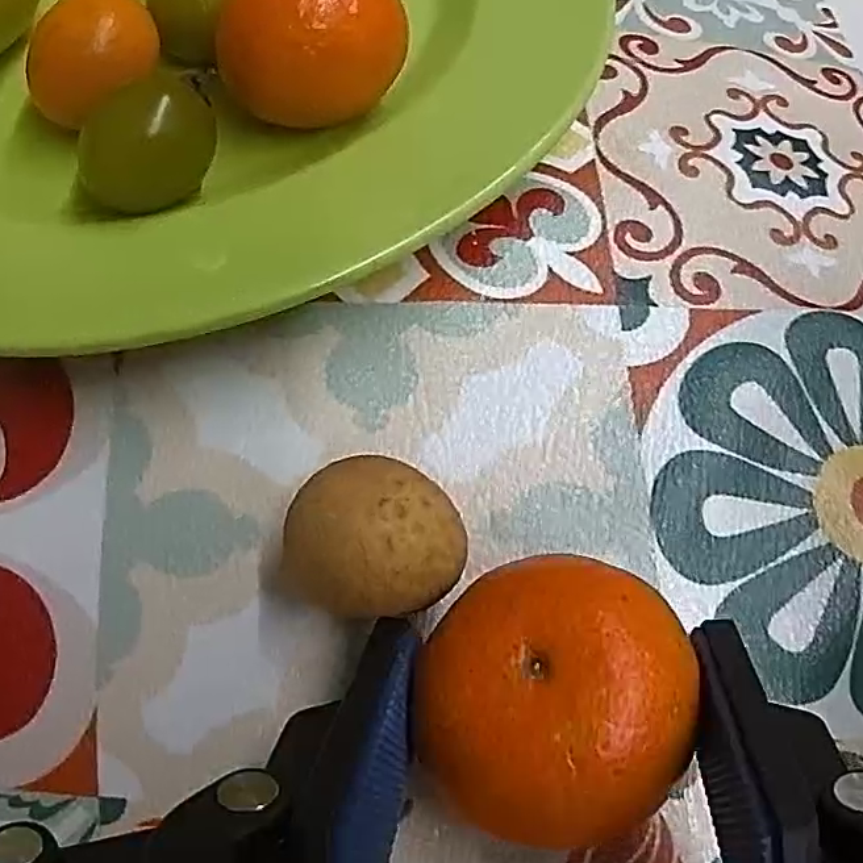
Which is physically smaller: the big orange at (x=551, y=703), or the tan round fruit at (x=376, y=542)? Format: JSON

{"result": "tan round fruit"}

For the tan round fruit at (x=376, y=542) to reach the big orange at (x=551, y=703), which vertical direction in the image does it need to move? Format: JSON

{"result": "down"}

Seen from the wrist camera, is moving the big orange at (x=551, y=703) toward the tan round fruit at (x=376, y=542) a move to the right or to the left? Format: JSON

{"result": "left"}

